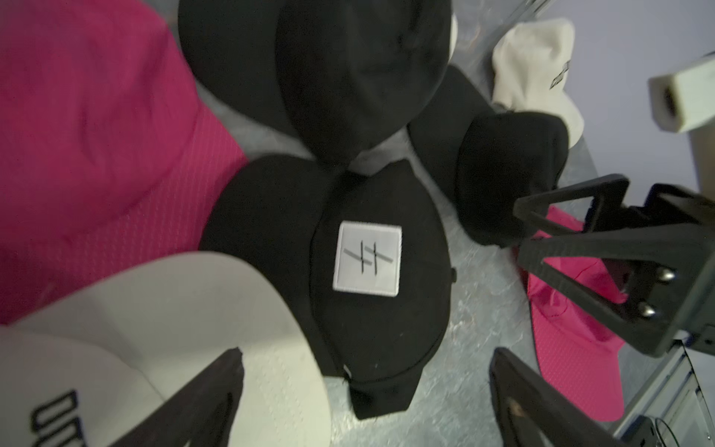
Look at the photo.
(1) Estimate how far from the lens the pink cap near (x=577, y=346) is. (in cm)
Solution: 31.2 cm
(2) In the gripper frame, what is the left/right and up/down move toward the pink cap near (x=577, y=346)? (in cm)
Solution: right 27.0 cm / down 18.5 cm
